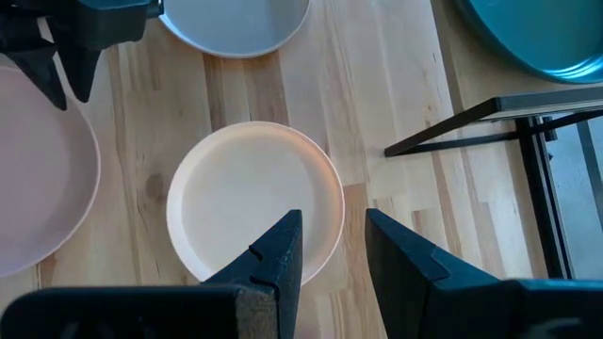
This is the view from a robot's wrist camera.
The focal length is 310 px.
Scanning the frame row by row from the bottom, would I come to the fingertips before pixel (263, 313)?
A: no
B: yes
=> A
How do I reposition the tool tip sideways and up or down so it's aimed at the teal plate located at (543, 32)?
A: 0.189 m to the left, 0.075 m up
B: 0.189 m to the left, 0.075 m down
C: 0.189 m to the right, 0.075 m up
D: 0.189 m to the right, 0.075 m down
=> C
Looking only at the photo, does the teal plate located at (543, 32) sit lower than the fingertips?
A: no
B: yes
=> A
